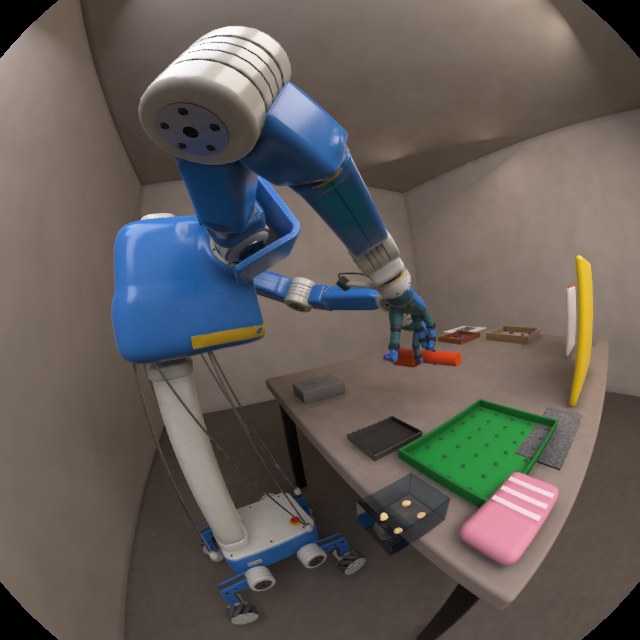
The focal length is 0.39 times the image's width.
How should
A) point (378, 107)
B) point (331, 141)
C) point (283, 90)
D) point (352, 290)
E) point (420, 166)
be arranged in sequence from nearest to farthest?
point (283, 90)
point (331, 141)
point (352, 290)
point (378, 107)
point (420, 166)

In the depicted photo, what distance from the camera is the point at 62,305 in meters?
0.719

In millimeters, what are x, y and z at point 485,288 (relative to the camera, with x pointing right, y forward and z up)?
(2014, 2555, 383)

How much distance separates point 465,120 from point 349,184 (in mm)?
2520

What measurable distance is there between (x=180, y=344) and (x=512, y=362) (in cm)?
130.5

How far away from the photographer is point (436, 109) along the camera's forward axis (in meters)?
1.424

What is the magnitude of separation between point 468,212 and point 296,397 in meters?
3.016

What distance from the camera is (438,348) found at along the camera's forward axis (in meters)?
1.430

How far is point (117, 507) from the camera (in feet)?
2.334

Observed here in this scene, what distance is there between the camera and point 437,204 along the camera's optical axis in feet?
9.710

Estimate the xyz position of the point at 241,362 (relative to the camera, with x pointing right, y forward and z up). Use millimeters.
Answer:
(-860, 2612, -466)

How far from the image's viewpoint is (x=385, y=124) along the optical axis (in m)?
1.730

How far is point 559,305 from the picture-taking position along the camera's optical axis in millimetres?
1696

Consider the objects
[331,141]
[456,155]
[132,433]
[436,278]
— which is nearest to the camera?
[331,141]

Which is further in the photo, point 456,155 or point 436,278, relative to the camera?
point 436,278

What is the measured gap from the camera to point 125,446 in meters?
1.105

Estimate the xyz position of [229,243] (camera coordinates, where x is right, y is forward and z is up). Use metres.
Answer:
(-0.142, 0.361, 0.120)

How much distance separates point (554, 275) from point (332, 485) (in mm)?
2758

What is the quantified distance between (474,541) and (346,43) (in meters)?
2.063

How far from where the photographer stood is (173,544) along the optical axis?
73.4 centimetres

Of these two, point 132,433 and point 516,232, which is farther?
point 516,232

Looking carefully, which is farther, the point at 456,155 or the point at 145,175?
the point at 456,155

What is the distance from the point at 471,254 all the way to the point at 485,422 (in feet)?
9.122
